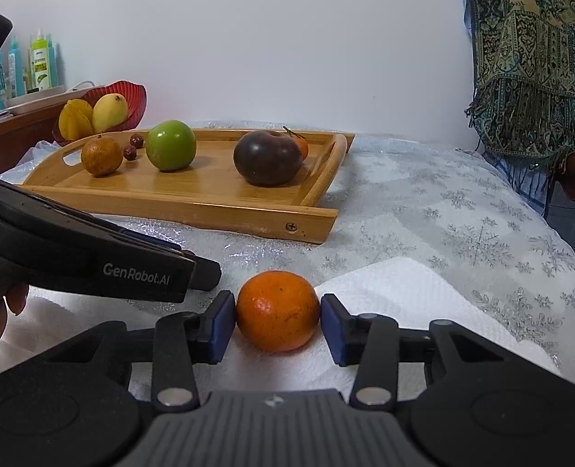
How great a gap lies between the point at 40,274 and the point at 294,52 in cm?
72.0

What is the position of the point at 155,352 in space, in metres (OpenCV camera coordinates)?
(-0.032, 0.029, 0.074)

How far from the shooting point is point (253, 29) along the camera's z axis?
0.658m

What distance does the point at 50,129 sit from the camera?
0.605m

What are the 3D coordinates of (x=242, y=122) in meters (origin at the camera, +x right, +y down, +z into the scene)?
(-0.103, -0.257, 0.756)

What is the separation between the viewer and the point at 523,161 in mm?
513

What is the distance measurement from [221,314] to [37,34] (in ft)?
3.222

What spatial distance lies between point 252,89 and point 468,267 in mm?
653

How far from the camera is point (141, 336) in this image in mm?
88

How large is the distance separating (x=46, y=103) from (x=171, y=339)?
780 mm

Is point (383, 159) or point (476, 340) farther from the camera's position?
point (383, 159)

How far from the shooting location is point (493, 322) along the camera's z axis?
16.1 cm

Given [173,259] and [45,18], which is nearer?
[173,259]

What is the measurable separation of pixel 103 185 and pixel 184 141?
0.104 m

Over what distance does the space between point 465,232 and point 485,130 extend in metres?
0.346

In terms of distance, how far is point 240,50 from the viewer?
2.255 feet

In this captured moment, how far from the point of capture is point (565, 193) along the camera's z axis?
0.474 m

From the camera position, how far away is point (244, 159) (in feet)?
1.008

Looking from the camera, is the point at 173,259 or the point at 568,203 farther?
the point at 568,203

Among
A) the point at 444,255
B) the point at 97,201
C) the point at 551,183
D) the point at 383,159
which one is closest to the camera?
the point at 444,255

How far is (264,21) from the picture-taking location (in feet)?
2.116

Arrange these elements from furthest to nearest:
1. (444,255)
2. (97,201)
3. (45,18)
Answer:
1. (45,18)
2. (97,201)
3. (444,255)

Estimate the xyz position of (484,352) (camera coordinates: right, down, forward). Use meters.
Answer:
(0.050, 0.031, 0.072)
